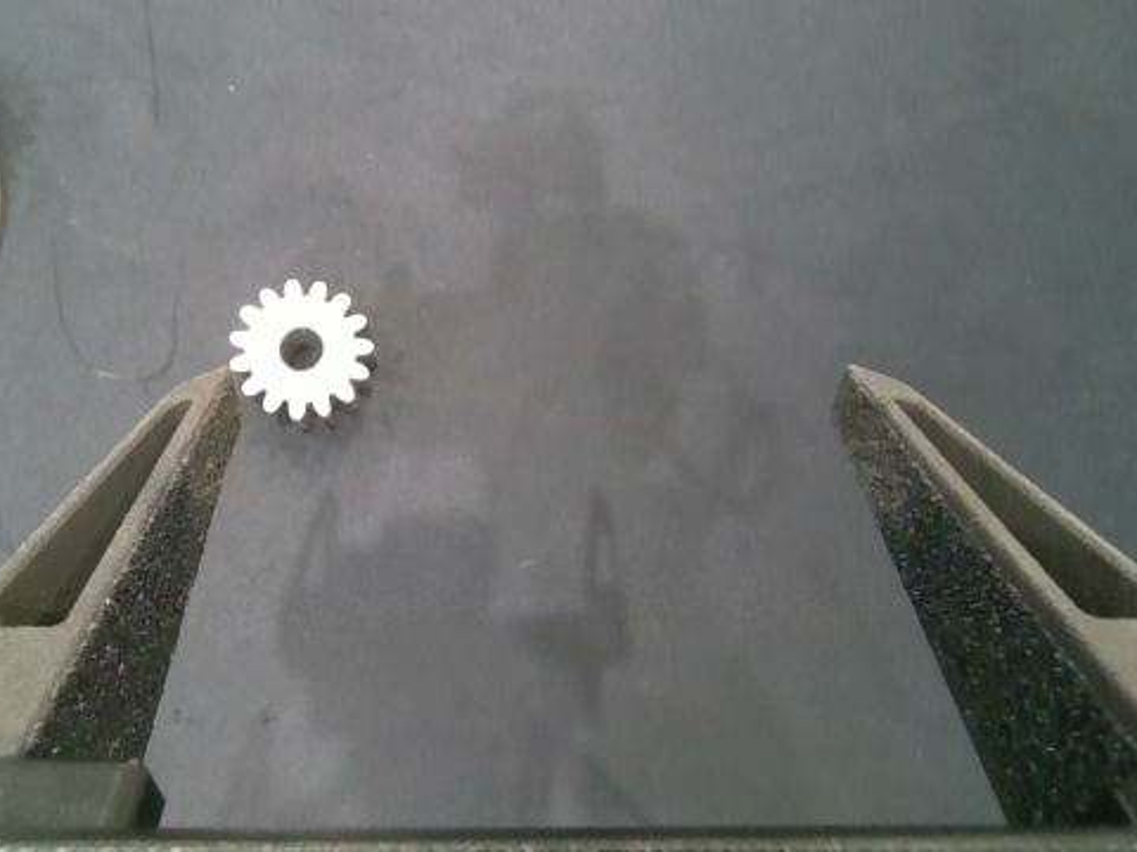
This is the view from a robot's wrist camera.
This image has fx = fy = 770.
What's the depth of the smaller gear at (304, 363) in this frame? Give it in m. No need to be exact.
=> Approx. 0.29 m
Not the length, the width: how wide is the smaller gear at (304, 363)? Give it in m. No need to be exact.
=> Approx. 0.05 m
